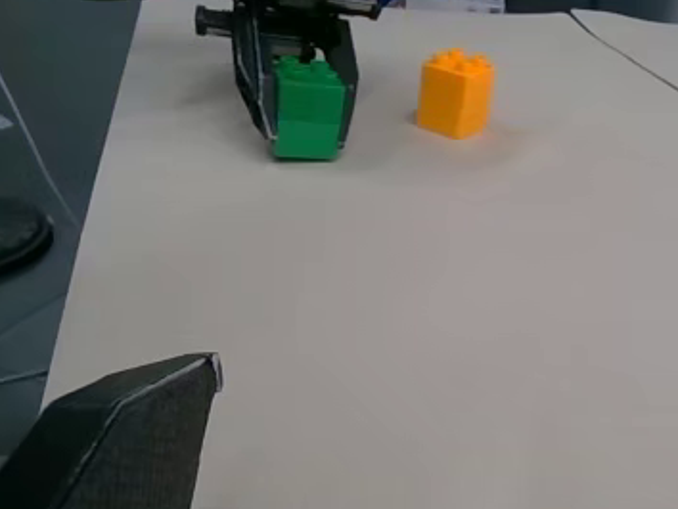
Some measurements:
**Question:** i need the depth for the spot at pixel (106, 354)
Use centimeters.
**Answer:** 24.4 centimeters from the camera.

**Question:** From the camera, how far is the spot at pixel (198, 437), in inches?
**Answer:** Somewhere near 3.9 inches.

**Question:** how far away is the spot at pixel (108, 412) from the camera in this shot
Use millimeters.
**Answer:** 74 millimeters from the camera.

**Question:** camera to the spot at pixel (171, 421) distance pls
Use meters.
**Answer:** I'd say 0.087 meters.

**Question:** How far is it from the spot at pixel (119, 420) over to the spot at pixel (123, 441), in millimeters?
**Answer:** Roughly 2 millimeters.

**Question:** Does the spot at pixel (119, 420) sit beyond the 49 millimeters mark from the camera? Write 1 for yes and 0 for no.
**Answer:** 1

